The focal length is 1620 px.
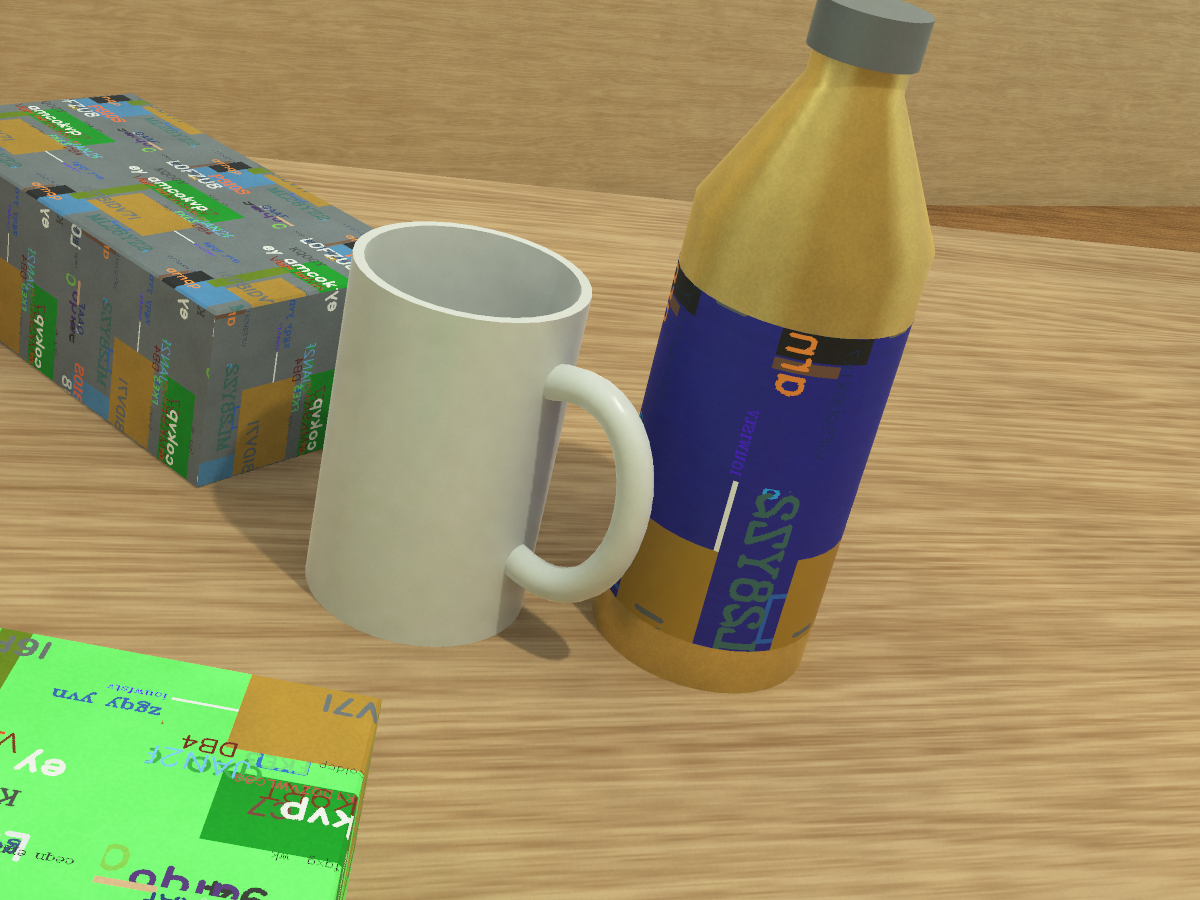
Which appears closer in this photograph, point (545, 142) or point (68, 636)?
point (68, 636)

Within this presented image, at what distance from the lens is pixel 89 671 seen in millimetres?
307

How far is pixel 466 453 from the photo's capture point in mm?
428

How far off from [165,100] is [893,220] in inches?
100.71

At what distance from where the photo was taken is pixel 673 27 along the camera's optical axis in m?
3.21

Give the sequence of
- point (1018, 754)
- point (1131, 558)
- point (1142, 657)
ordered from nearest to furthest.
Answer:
point (1018, 754) → point (1142, 657) → point (1131, 558)

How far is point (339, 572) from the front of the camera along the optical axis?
45.4cm

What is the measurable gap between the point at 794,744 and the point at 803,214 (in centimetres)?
14.9

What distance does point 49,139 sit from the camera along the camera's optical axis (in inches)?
22.40

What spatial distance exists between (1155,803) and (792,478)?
0.479 feet

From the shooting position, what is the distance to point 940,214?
377.7 cm

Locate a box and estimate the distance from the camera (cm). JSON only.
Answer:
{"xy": [170, 282], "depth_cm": 48.8}

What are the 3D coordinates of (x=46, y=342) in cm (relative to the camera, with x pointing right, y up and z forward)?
(-18.4, 3.6, 53.9)

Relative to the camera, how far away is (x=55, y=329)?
53.4 centimetres

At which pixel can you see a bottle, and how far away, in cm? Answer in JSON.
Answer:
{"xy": [778, 361], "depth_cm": 41.8}

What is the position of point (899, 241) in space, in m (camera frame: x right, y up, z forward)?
(0.076, 0.053, 0.411)

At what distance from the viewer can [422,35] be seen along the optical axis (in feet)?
9.68

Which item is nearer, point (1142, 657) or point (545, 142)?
point (1142, 657)

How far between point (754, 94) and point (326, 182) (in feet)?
9.01
